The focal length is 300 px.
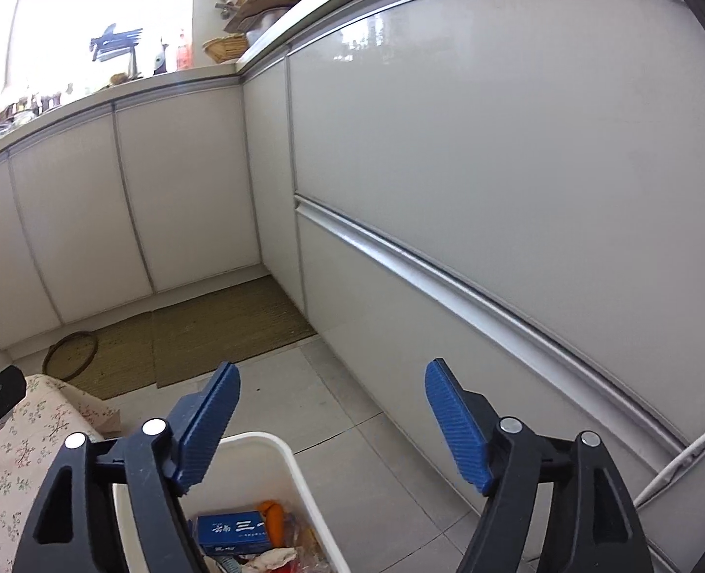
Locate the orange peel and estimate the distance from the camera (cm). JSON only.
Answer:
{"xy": [274, 519], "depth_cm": 34.1}

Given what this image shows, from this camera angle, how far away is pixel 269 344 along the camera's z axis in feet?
2.641

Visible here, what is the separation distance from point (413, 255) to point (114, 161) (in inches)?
33.82

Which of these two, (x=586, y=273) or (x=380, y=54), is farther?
(x=380, y=54)

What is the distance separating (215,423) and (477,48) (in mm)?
298

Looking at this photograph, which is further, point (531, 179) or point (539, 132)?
point (531, 179)

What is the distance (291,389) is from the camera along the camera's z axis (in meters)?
0.675

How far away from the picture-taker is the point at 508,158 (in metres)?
0.203

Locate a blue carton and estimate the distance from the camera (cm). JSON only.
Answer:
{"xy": [236, 533], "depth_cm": 29.9}

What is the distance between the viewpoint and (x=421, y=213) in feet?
1.024

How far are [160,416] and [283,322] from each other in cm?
45.4

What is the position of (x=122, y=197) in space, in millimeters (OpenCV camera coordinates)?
(-673, -266, 676)

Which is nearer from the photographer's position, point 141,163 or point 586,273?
point 586,273

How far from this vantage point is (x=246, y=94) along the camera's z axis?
2.344 ft

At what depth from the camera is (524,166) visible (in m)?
0.193

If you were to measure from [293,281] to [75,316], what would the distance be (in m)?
0.804

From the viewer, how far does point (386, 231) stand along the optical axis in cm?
37.7

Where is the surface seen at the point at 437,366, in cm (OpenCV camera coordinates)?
(3.1, 2.8, 10.3)

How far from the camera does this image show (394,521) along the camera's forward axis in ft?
1.330

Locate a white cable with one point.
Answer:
[695,445]
